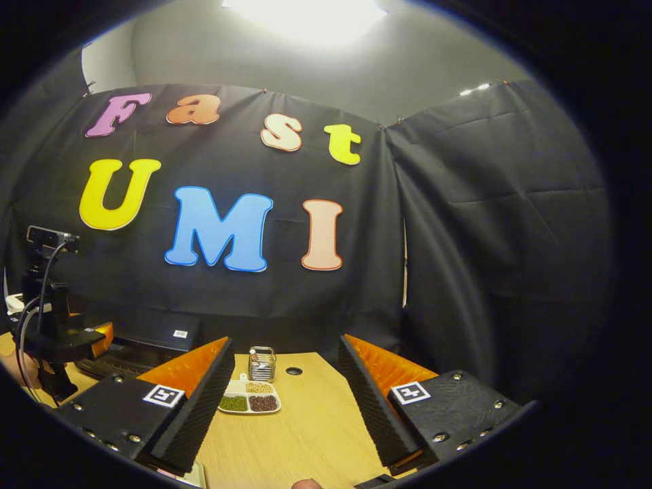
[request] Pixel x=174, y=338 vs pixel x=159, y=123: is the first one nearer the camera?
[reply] Yes
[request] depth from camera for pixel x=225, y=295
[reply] About 0.613 m
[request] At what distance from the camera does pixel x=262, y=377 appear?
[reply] About 0.473 m
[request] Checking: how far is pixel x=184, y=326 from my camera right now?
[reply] About 0.405 m
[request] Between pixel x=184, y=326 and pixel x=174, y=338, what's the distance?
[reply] About 0.079 m
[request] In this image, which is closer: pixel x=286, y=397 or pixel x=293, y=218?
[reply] Pixel x=286, y=397
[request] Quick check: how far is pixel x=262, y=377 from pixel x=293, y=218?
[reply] About 0.590 m
